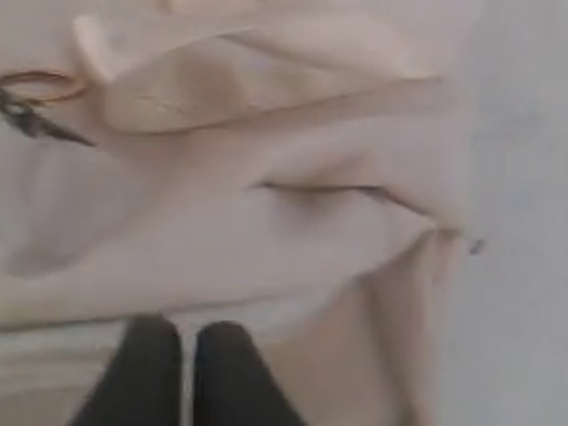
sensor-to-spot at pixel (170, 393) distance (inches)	3.9
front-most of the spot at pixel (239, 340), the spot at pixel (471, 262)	spot at pixel (239, 340)
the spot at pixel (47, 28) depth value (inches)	13.1
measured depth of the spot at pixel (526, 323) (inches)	14.1
